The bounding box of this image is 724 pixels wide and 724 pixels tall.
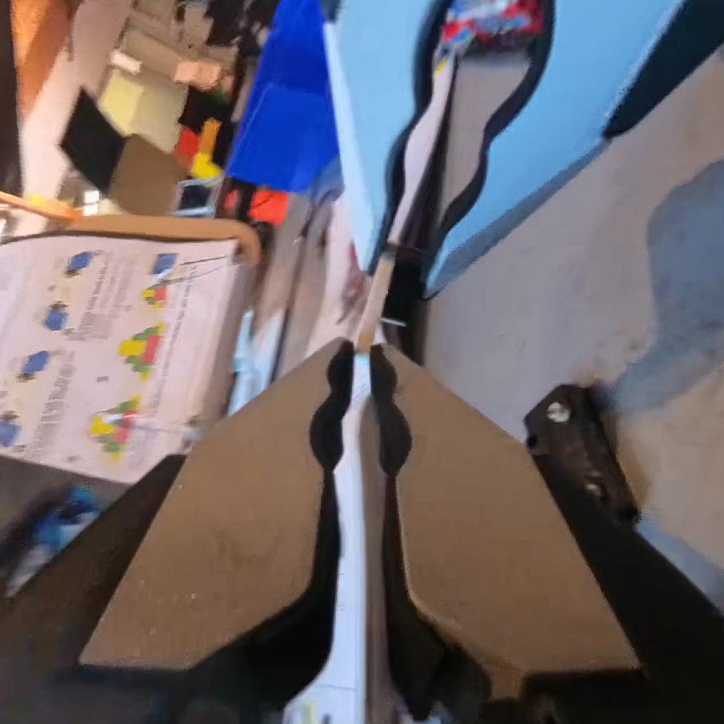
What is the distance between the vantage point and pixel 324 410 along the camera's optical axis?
106 millimetres

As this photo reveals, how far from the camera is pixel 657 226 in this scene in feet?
0.63

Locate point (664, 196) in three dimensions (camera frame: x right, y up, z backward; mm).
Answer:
(100, 54, -195)

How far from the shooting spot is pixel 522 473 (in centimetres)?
9.1

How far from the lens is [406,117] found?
5.36 inches

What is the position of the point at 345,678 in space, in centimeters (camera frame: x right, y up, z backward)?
(-0.7, -14.1, -24.6)

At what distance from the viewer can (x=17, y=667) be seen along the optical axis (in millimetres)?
62

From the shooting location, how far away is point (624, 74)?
12.0 cm

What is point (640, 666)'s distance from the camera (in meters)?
0.06

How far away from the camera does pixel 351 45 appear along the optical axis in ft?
0.43

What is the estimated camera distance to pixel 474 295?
28.9 centimetres

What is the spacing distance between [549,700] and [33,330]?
0.67 metres

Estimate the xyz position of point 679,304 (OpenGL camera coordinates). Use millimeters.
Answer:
(95, 16, -174)

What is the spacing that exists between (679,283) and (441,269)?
7.7 centimetres
